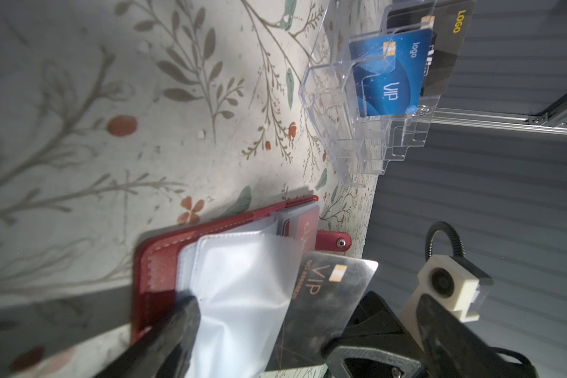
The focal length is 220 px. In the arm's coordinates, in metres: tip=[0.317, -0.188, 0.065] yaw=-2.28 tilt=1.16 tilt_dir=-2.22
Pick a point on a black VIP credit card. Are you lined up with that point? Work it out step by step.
Black VIP credit card: pixel (333, 277)
Where the gripper would land, going straight down: (242, 280)
Error right in the picture ≈ 0.024 m
Error up in the picture ≈ -0.005 m
Picture right, in the arm's axes = (cos(yaw), sin(yaw)) = (cos(-2.28), sin(-2.28)) = (-0.651, -0.759)
Picture up, in the arm's axes = (-sin(yaw), cos(yaw)) = (0.759, -0.651)
Move = error right * picture right + error up * picture up = 0.024 * (-0.651, -0.759) + (-0.005) * (0.759, -0.651) = (-0.019, -0.015) m
Target = tip + move = (0.317, -0.188) + (-0.019, -0.015) = (0.298, -0.203) m
Distance to move = sqrt((-0.019)^2 + (-0.015)^2) = 0.024 m
Lined up (within 0.02 m)? 0.024 >= 0.02, so no
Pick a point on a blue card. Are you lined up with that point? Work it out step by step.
Blue card: pixel (390, 77)
Where the gripper would land, going straight down: (242, 280)
Error right in the picture ≈ 0.146 m
Error up in the picture ≈ 0.085 m
Picture right, in the arm's axes = (cos(yaw), sin(yaw)) = (cos(-2.28), sin(-2.28)) = (-0.651, -0.759)
Picture up, in the arm's axes = (-sin(yaw), cos(yaw)) = (0.759, -0.651)
Move = error right * picture right + error up * picture up = 0.146 * (-0.651, -0.759) + 0.085 * (0.759, -0.651) = (-0.031, -0.166) m
Target = tip + move = (0.317, -0.188) + (-0.031, -0.166) = (0.286, -0.354) m
Distance to move = sqrt((-0.031)^2 + (-0.166)^2) = 0.169 m
Lined up (within 0.02 m)? 0.169 >= 0.02, so no
